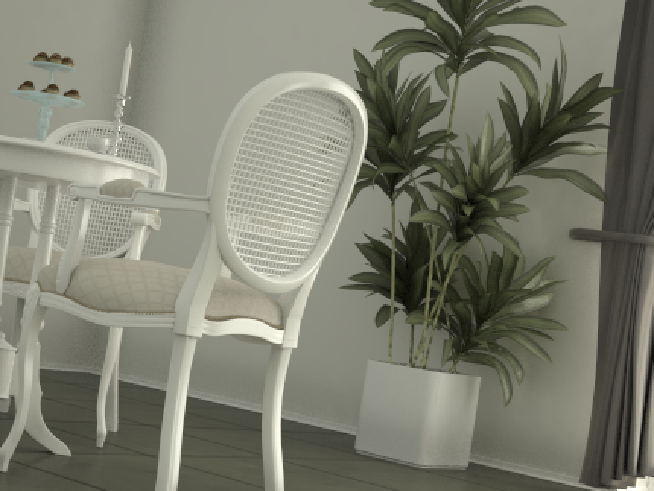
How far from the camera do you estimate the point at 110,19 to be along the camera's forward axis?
6.88m

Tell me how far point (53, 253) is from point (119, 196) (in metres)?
1.10

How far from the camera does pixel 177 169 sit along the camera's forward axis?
677 centimetres

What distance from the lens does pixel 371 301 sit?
5898 millimetres

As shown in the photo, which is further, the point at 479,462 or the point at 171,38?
the point at 171,38

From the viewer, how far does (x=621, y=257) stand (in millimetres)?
4920

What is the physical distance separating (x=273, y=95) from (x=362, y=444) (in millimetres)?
2360

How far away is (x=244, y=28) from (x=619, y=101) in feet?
7.24

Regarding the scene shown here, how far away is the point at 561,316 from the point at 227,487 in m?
2.07

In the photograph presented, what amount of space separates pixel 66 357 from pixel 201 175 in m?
1.19

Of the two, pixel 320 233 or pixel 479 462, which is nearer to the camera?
pixel 320 233

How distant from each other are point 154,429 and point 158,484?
5.82 feet

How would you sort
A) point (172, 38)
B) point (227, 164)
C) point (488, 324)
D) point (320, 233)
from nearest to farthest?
point (227, 164), point (320, 233), point (488, 324), point (172, 38)

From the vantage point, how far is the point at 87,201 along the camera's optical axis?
3.23 meters

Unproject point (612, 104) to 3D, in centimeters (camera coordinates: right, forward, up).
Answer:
(105, 506, 52)

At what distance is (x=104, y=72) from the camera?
22.6 feet

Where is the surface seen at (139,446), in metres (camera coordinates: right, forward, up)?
(-0.60, 4.24, -0.64)

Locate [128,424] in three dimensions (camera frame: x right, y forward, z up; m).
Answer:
(-0.71, 4.80, -0.65)

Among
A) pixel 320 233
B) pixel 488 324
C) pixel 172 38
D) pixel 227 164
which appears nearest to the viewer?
pixel 227 164

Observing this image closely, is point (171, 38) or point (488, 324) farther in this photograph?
point (171, 38)

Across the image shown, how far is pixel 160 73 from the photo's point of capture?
6.94 m

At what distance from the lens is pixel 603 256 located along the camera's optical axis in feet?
16.6

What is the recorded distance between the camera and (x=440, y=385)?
4969mm
